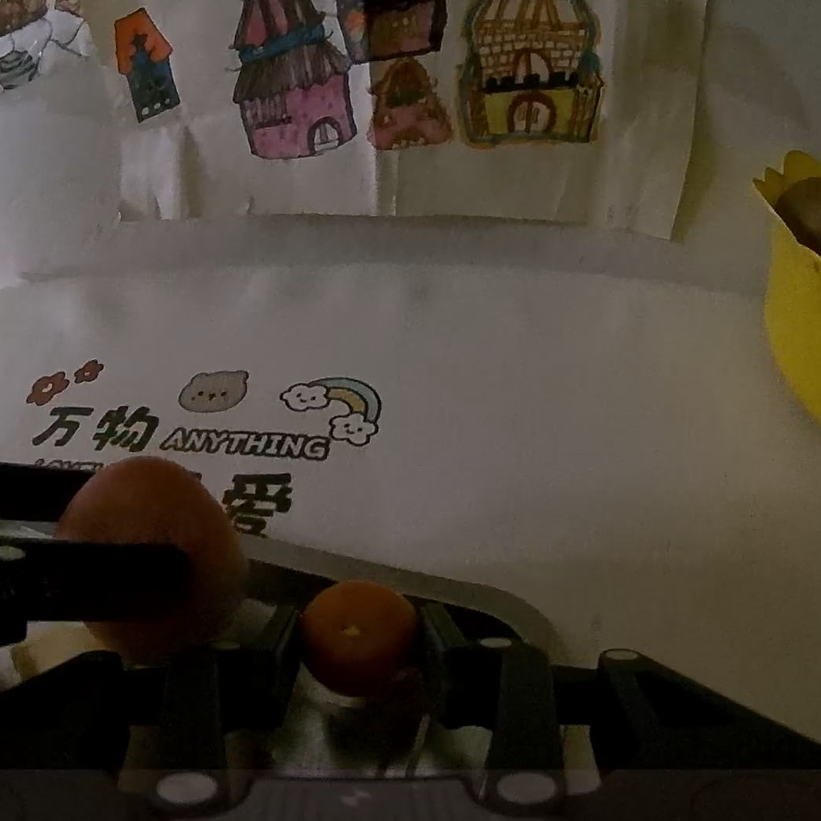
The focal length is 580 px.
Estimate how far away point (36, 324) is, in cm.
38.5
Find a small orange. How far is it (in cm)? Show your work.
Location: (358, 630)
Edges: (300, 619), (408, 655)
Size in the image = √((408 − 300)² + (655 − 619)²) = 114 px
Physical size ≈ 2.6 cm
Distance from the camera = focal length × physical size ÷ size in the image = 580 × 2.6 ÷ 114 = 13.2 cm
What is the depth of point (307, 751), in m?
0.17
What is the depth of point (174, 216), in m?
0.35
